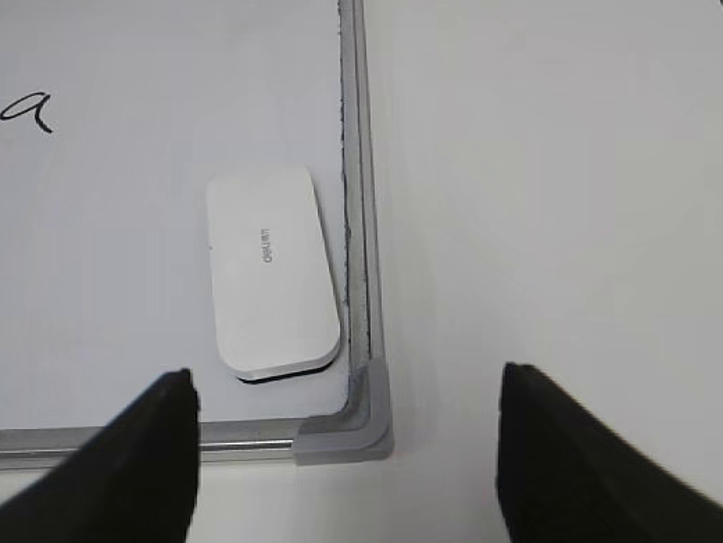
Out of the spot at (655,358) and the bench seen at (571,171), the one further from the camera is the bench seen at (571,171).
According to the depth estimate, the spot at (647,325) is 359 millimetres from the camera.
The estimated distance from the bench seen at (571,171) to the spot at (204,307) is 234 millimetres.
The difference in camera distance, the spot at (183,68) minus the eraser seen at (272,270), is 113 millimetres.
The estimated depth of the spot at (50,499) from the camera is 78 millimetres.
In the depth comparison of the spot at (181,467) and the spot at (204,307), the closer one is the spot at (181,467).
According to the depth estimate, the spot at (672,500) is 79 millimetres from the camera.
